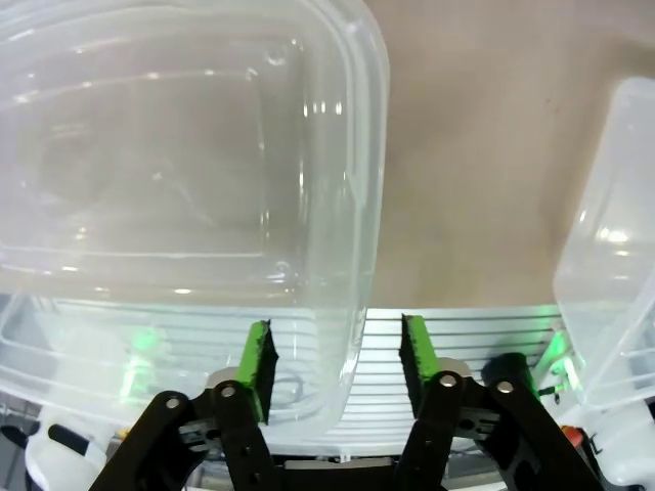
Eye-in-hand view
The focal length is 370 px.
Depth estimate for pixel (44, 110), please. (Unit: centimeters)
16 centimeters.

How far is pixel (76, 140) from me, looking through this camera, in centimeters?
18 centimeters.

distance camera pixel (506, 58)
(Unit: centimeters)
15 centimeters.

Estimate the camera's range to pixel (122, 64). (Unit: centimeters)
15 centimeters.

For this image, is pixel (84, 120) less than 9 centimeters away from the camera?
No.

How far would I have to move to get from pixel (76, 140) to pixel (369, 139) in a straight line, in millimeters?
169 millimeters.

